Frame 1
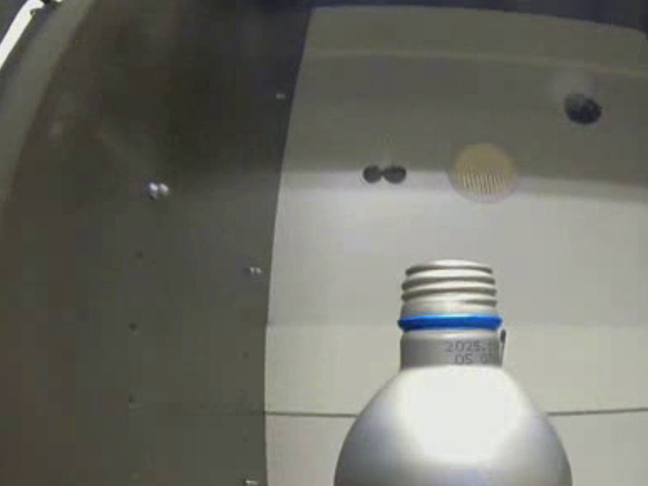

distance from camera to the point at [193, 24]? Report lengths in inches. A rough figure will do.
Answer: 10 inches
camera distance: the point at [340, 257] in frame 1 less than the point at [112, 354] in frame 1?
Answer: no
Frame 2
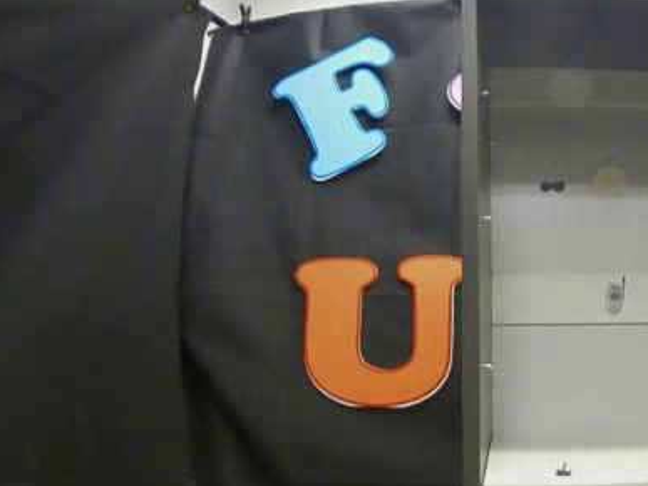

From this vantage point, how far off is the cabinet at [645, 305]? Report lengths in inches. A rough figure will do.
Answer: 24 inches
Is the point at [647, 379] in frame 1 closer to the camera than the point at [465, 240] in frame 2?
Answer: yes
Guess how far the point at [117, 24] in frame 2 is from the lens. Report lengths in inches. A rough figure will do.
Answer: 38 inches
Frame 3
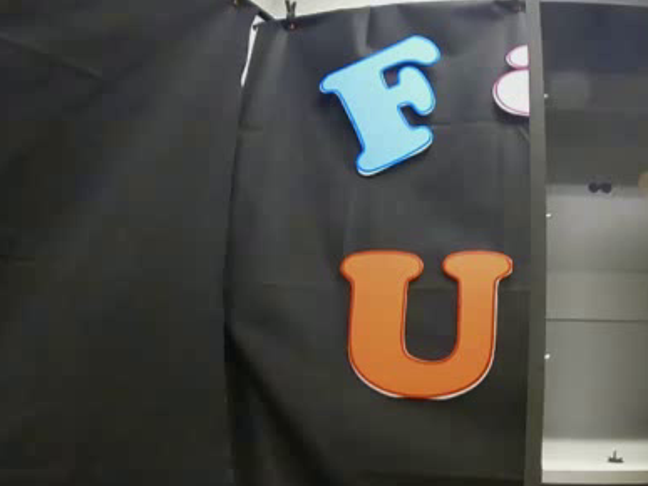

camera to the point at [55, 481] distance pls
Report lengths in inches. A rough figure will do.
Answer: 28 inches
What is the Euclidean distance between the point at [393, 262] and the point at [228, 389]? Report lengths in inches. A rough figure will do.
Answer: 17 inches
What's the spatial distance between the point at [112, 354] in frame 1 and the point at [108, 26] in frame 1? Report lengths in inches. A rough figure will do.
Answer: 6 inches
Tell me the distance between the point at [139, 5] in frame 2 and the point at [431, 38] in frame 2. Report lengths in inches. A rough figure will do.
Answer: 25 inches
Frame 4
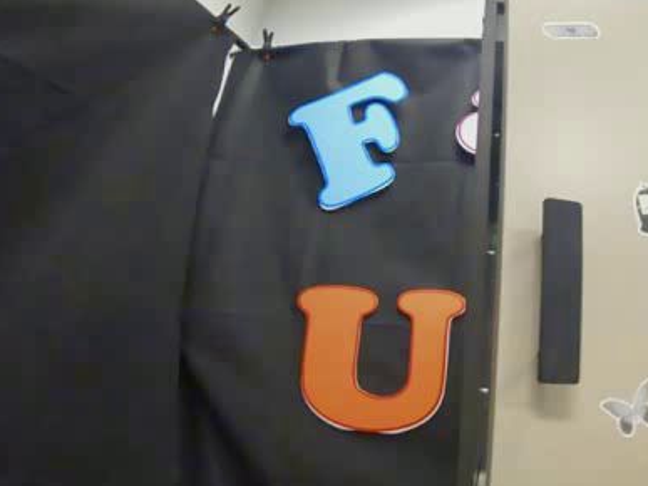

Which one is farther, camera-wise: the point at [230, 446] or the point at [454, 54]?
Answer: the point at [454, 54]
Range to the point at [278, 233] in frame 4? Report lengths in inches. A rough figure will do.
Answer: 43 inches
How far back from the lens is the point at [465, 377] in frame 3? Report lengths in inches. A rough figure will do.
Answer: 33 inches
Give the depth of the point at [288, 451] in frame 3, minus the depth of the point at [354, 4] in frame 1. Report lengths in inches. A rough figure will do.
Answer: 18 inches
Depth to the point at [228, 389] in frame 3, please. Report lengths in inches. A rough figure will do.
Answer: 39 inches
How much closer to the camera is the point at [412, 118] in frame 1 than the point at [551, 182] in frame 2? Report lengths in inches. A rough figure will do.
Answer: 9 inches
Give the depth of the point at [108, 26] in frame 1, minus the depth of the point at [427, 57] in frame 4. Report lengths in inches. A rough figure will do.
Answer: -41 inches
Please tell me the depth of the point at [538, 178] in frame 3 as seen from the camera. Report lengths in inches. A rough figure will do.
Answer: 18 inches
